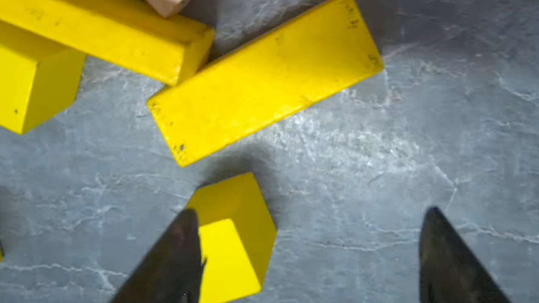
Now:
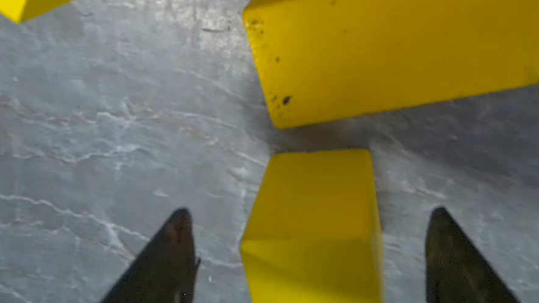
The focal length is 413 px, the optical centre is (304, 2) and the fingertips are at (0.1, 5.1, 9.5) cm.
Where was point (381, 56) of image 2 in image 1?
[225, 108]
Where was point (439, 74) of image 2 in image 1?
[259, 111]
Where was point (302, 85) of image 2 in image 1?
[189, 136]
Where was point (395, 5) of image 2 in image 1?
[225, 77]
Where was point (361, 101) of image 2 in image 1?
[224, 136]
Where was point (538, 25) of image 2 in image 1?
[300, 71]
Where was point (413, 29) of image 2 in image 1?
[237, 88]
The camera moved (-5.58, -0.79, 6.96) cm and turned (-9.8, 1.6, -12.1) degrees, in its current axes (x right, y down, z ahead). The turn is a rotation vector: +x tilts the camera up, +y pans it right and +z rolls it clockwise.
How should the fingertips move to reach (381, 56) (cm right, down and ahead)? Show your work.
Same point in image 1: (225, 108)
Lens distortion: small
Corrected for the turn = (225, 108) rotated by (9.8, -1.6, 12.1) degrees = (202, 17)
Parallax in x = 202 - 381 = -179 px
Pixels from centre = 202 - 304 = -102 px
Depth = (focal length * move right - pixels from centre * move ahead) / parallax = (413 * (-5.58) - (-102) * 6.96) / (-179) = (-2304.54 - (-709.92)) / (-179) = -1594.62 / (-179) = 8.9 cm
Right of the camera = (x - centre x) * depth / focal length = (381 - 304) * 8.9 / 413 = 1.7 cm
Down from the camera = (y - centre y) * depth / focal length = (56 - 2) * 8.9 / 413 = 1.2 cm
Offset = (right, down, depth) - fingertips = (1.7, 1.2, 8.9) - (0.1, 5.1, 9.5) = (1.6, -3.9, -0.6) cm
Between the fingers? no
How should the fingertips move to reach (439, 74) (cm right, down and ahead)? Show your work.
Same point in image 1: (259, 111)
Lens distortion: small
Corrected for the turn = (259, 111) rotated by (9.8, -1.6, 12.1) degrees = (235, 26)
Parallax in x = 235 - 439 = -204 px
Pixels from centre = 235 - 304 = -69 px
Depth = (focal length * move right - pixels from centre * move ahead) / parallax = (413 * (-5.58) - (-69) * 6.96) / (-204) = (-2304.54 - (-480.24)) / (-204) = -1824.3 / (-204) = 8.9 cm
Right of the camera = (x - centre x) * depth / focal length = (439 - 304) * 8.9 / 413 = 2.9 cm
Down from the camera = (y - centre y) * depth / focal length = (74 - 2) * 8.9 / 413 = 1.6 cm
Offset = (right, down, depth) - fingertips = (2.9, 1.6, 8.9) - (0.1, 5.1, 9.5) = (2.8, -3.5, -0.6) cm
Between the fingers? no
